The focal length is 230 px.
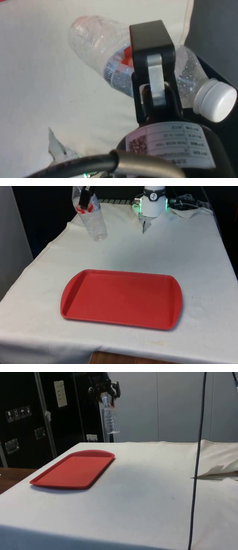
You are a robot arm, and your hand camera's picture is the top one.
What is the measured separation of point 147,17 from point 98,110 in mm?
301

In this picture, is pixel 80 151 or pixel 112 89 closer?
pixel 112 89

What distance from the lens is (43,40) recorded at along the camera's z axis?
460 mm

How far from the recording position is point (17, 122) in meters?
0.572

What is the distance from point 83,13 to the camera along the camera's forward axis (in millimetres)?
459

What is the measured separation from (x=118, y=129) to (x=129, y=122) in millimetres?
46

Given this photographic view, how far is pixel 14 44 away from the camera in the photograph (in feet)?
1.444

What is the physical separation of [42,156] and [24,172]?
8.0cm

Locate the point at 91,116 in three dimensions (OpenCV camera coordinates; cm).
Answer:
(-8.3, 7.1, 68.2)

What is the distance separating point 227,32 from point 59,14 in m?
0.494

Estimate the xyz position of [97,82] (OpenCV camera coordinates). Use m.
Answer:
(-0.059, -0.027, 0.602)

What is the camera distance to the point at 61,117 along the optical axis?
0.628 meters

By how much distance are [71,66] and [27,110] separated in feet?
0.519

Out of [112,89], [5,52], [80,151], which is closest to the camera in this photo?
[5,52]

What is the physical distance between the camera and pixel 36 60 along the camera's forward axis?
483mm

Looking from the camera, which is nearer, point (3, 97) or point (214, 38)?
point (3, 97)

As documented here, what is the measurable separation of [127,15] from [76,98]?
0.828 feet

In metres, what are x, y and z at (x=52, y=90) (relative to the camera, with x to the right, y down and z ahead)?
(-0.164, -0.007, 0.552)

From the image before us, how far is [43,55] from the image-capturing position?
1.580ft

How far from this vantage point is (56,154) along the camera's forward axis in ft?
2.383

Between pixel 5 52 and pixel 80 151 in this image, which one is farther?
pixel 80 151

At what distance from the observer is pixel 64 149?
0.737 meters

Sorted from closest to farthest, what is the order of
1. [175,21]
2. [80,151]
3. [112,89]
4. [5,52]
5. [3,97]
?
[5,52]
[3,97]
[175,21]
[112,89]
[80,151]
